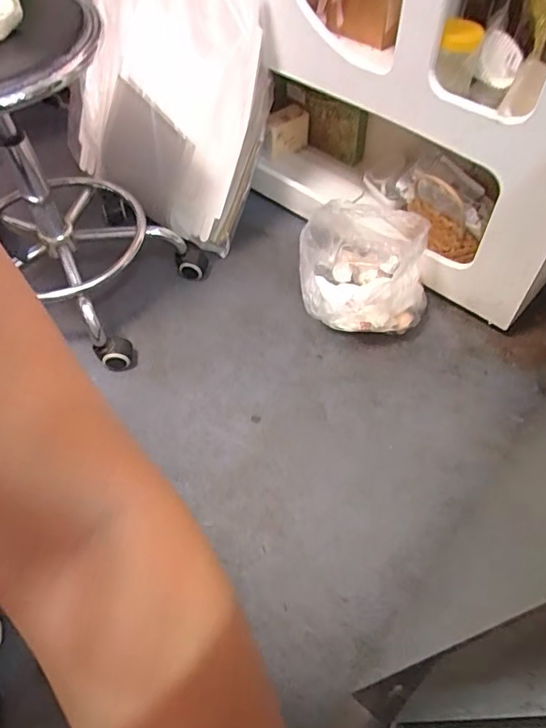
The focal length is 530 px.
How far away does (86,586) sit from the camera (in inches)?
6.44

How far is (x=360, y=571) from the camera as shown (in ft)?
2.663

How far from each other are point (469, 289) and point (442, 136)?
304 mm

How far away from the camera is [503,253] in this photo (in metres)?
0.927

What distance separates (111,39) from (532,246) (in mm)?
929

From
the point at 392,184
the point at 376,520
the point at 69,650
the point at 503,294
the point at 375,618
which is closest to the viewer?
the point at 69,650

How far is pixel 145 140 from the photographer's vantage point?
1082 millimetres

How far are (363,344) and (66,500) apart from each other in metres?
0.909

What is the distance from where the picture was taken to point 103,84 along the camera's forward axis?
1154 mm

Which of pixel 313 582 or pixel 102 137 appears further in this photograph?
pixel 102 137

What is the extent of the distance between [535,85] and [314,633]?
2.741 feet

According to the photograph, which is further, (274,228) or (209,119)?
(274,228)

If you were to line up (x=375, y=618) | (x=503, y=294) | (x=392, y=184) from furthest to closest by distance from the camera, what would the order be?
(x=392, y=184), (x=503, y=294), (x=375, y=618)

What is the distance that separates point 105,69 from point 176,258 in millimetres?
440

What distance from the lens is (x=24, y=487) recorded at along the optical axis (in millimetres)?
146

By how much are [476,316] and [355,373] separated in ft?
0.924

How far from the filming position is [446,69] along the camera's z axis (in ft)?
2.602

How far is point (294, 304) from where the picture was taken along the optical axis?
1.067 m

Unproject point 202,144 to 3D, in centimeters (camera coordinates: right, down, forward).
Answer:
(-15.2, -47.1, 113.1)

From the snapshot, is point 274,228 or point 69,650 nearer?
point 69,650

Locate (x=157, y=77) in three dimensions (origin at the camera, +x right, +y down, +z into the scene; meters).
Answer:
(-0.251, -0.627, 1.149)

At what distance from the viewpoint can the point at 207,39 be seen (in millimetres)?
980

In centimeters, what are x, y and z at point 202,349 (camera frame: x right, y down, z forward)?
(-14.1, -2.8, 105.1)
